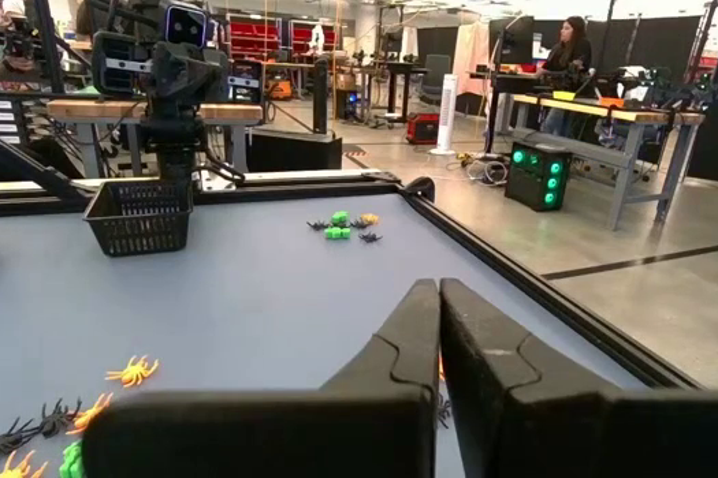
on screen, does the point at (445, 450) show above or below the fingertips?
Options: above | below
below

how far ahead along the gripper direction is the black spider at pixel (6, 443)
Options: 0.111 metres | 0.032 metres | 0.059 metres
0.111 metres

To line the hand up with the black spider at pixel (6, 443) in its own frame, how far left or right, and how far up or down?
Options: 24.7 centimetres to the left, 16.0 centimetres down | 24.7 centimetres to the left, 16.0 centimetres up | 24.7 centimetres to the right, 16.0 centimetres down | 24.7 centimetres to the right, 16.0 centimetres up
24.7 centimetres to the left, 16.0 centimetres down

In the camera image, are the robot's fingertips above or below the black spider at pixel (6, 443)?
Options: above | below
above

